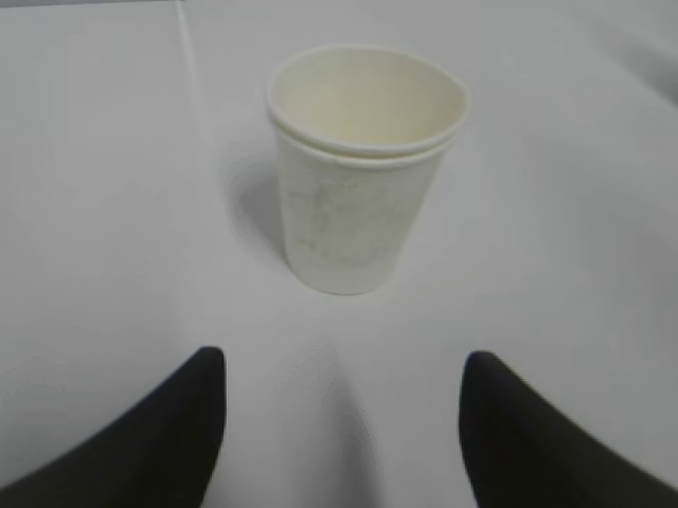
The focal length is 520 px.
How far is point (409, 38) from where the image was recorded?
0.41 m

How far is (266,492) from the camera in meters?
0.16

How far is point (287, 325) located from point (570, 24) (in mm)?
404

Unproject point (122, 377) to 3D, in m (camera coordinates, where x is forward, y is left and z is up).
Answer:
(0.187, 0.077, -0.050)

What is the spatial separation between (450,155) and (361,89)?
0.11 metres

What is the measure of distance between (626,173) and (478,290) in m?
0.14

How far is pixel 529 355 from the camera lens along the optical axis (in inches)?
8.30

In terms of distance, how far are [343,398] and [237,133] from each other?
0.17 meters

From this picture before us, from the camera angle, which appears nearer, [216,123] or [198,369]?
[198,369]

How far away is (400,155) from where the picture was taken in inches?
6.39

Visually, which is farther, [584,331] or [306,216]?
[584,331]

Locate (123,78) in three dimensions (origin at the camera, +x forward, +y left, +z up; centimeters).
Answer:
(32.9, 13.5, 9.9)

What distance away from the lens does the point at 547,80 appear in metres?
0.38

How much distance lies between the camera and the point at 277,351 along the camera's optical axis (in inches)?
7.89

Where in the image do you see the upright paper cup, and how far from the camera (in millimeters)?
[363,168], 162 millimeters

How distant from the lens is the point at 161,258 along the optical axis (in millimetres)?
228

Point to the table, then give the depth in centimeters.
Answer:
[95, 212], 24.4 centimeters

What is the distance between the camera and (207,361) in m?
0.11

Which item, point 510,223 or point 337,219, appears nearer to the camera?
point 337,219
